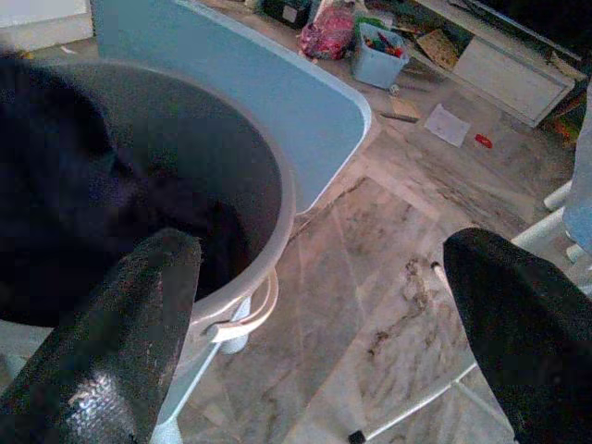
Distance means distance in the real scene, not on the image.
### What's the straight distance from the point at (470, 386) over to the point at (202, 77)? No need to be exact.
38 in.

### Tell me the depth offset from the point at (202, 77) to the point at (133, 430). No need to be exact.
-15 in.

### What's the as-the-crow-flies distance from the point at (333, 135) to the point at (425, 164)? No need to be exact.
47 in.

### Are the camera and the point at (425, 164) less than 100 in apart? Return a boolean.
True

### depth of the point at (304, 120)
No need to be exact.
17 in.

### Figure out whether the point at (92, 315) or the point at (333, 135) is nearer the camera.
The point at (92, 315).

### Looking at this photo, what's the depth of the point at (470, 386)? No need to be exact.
37 in.

